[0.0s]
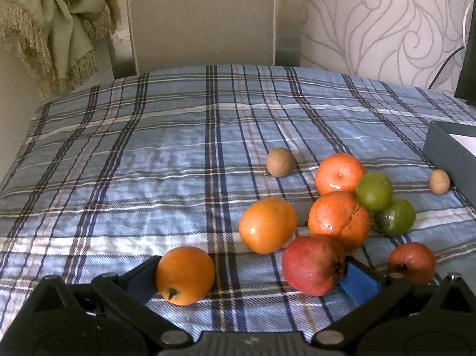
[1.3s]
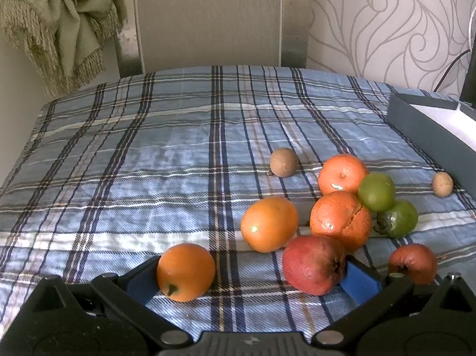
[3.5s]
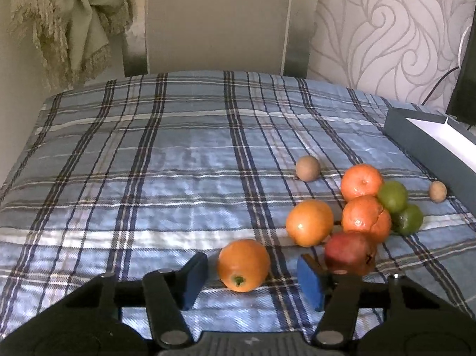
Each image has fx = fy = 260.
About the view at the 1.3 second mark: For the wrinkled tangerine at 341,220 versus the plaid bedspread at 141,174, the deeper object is the plaid bedspread.
